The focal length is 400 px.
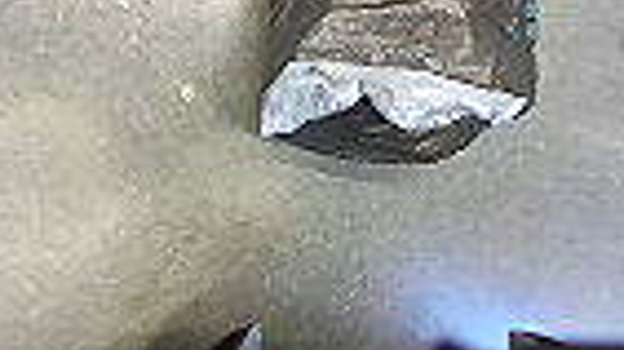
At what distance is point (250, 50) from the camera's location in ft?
1.63

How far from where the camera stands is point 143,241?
0.48m

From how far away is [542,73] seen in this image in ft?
2.32

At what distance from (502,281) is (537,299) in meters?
0.11

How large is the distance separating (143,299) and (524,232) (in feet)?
2.09

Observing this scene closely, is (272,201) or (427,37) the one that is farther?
(272,201)

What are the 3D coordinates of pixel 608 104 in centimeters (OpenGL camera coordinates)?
(58.9, 14.1, -79.1)

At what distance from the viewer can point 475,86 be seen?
34.3cm

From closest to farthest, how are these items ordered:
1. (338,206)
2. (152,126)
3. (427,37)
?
1. (427,37)
2. (152,126)
3. (338,206)

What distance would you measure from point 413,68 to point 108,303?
1.393 ft

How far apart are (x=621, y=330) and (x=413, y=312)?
0.59 metres

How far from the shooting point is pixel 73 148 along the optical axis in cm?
44.0

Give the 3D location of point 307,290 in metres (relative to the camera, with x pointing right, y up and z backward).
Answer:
(-0.006, -0.160, -0.565)

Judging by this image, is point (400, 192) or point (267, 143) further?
point (400, 192)

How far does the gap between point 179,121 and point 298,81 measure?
16.2cm

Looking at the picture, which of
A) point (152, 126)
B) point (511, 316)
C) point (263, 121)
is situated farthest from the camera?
point (511, 316)

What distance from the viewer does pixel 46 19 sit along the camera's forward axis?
417 millimetres

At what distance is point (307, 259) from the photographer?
559 mm

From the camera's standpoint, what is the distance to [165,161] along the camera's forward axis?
1.562ft

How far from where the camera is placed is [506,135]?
684 millimetres

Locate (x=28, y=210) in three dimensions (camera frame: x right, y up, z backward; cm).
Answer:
(-30.3, -3.8, -43.2)

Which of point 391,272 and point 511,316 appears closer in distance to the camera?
point 391,272

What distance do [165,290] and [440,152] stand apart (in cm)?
37.8
